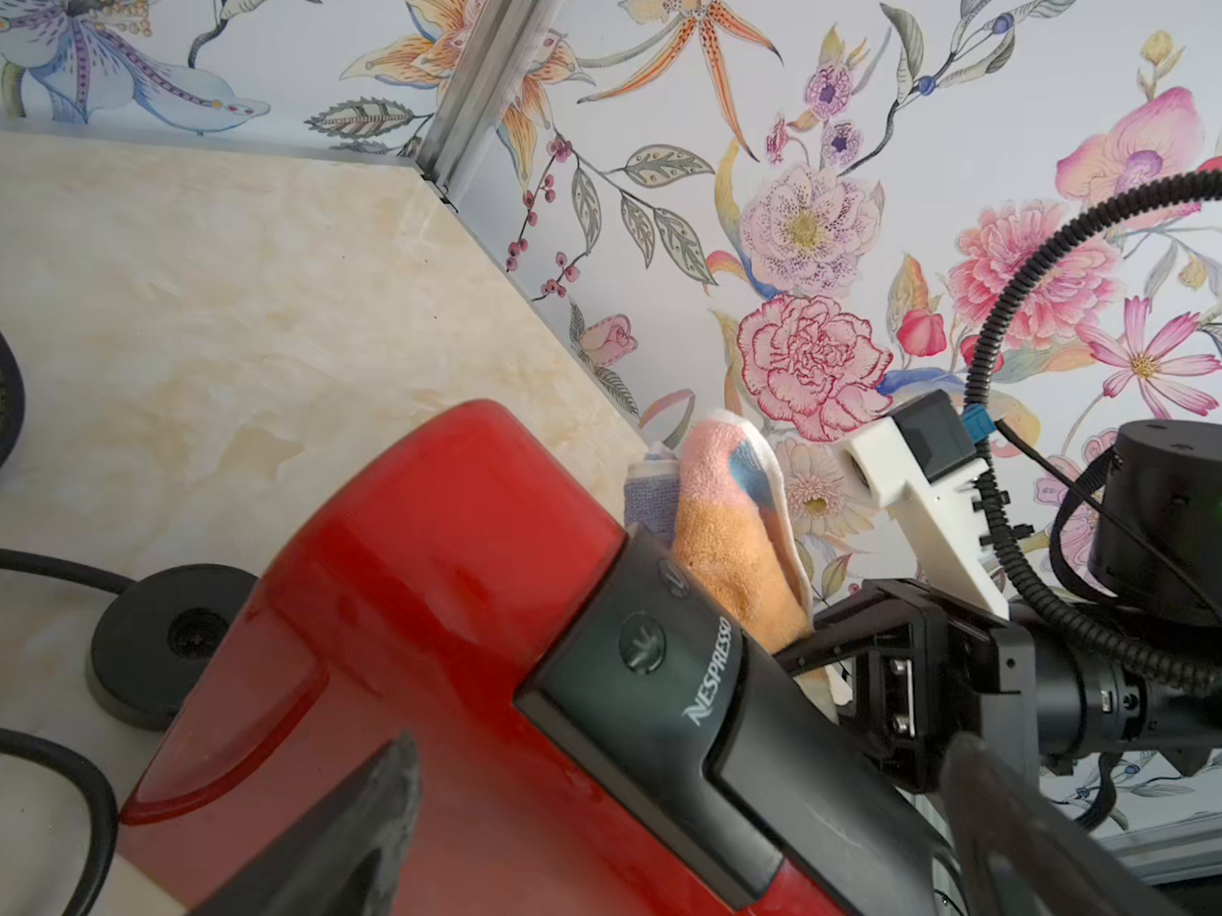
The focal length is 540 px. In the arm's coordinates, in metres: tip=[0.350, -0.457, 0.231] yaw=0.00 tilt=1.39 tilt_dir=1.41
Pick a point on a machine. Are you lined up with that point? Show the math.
Machine: pixel (440, 594)
Where the gripper would land if it went straight down: (544, 842)
Gap right in the picture ≈ -0.043 m
Gap up in the picture ≈ 0.031 m
Picture right, in the arm's axes = (cos(yaw), sin(yaw)) = (cos(0.00), sin(0.00)) = (1.000, 0.000)
Picture up, in the arm's axes = (-sin(yaw), cos(yaw)) = (0.000, 1.000)
Move = gap right × picture right + gap up × picture up = -0.043 × (1.000, 0.000) + 0.031 × (0.000, 1.000) = (-0.043, 0.031) m
Goal = tip + move = (0.350, -0.457) + (-0.043, 0.031) = (0.307, -0.426) m
Length of the move = √((-0.043)² + 0.031²) = 0.053 m
Lined up (within 0.02 m)? 0.053 ≥ 0.02, so no
